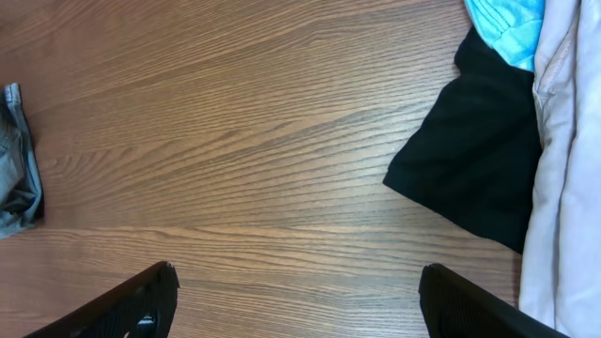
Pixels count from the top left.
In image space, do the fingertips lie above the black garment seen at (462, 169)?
No
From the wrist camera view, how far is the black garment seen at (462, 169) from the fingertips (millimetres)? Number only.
229
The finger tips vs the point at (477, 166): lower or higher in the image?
Lower
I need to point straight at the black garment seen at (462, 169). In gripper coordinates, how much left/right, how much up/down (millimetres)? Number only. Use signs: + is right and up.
[145, -42]
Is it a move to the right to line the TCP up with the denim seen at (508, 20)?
Yes
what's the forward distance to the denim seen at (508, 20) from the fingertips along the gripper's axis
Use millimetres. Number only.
198
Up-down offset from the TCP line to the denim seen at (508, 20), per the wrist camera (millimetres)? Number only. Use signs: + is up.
78
